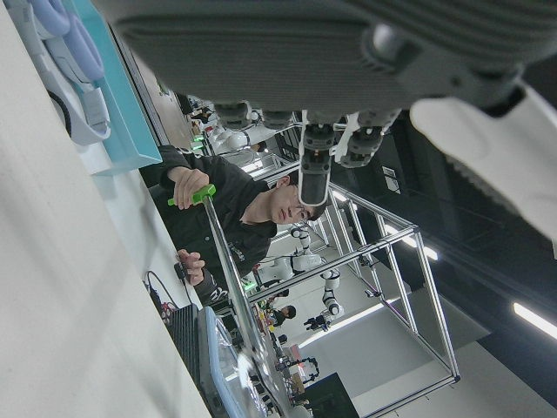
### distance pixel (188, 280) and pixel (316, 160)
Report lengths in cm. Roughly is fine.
Around 98 cm.

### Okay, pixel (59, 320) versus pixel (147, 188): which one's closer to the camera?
Pretty sure it's pixel (59, 320).

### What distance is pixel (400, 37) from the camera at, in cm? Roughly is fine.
Depth: 7 cm.

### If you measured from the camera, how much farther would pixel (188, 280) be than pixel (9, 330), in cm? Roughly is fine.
91 cm farther.

